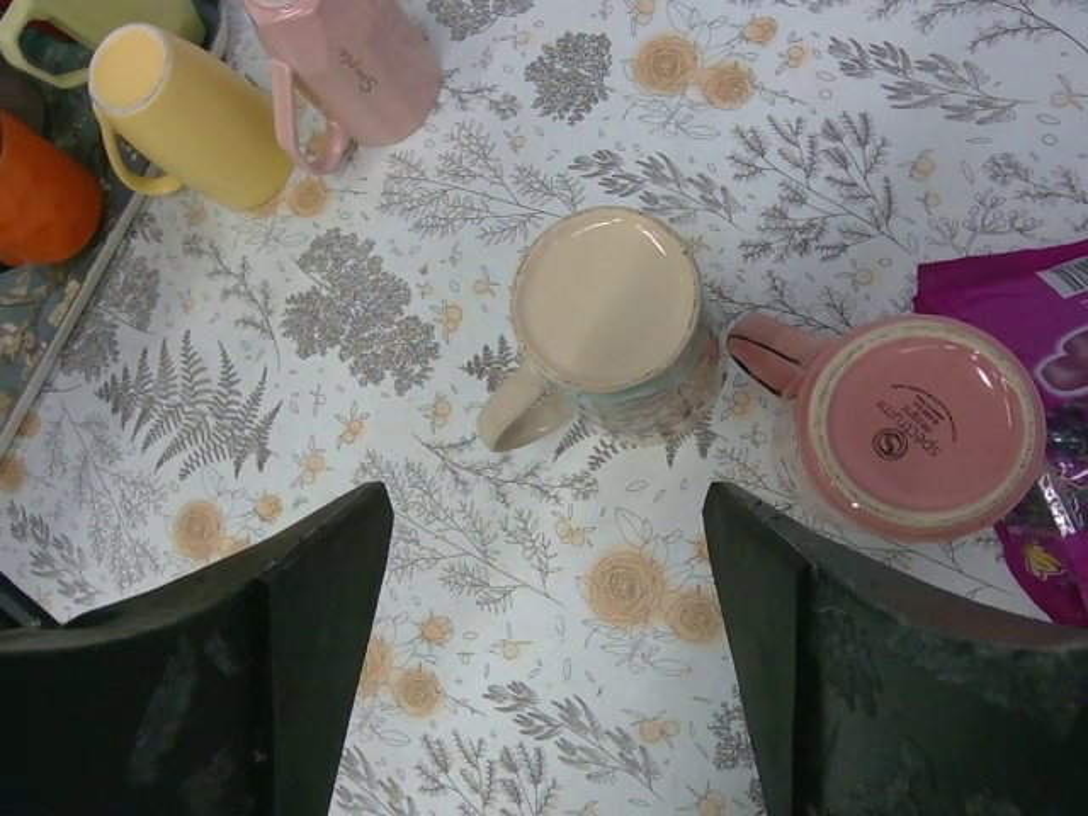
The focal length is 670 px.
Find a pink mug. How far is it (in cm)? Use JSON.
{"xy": [918, 427], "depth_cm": 24.5}
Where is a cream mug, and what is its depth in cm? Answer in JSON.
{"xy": [607, 315], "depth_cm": 25.3}
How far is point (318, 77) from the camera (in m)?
0.374
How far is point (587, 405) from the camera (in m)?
0.285
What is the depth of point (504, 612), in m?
0.390
